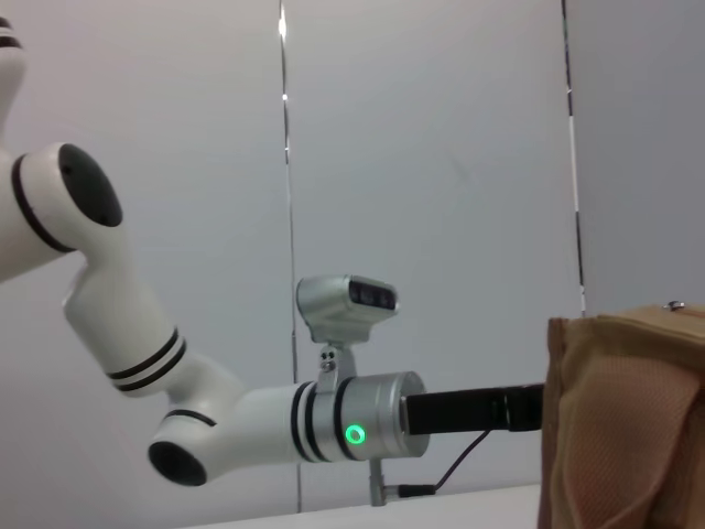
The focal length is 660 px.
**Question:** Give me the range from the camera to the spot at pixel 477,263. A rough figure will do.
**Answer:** 36 in.

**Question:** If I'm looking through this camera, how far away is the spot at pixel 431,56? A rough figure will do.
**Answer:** Looks like 37 in.

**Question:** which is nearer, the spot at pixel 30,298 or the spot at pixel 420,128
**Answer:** Should be the spot at pixel 30,298.

